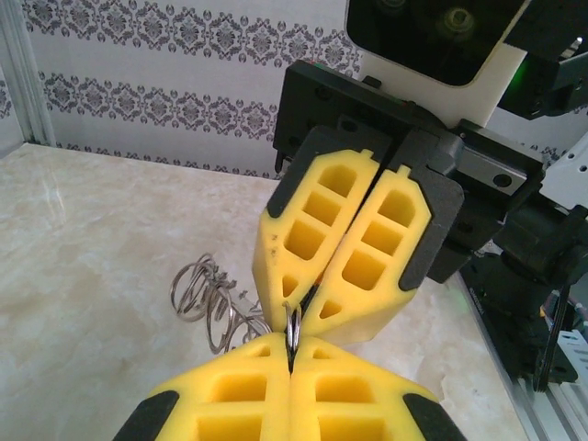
What's the camera's distance to the surface at 532,269, in inches? Answer: 14.3 inches
What is the depth value of the surface at 84,110, in inches? Answer: 26.5 inches
Which of these is closer to the viewer: the surface at 148,56 or the surface at 271,407? Answer: the surface at 271,407
how far away is the surface at 210,16 from the camera in this shot
In inches, please. Answer: 22.4 inches
Is the surface at 80,277 less than 30 inches from the camera? Answer yes or no. Answer: yes
In this picture, how far from the camera is the surface at 215,181, in inches? Answer: 23.8 inches
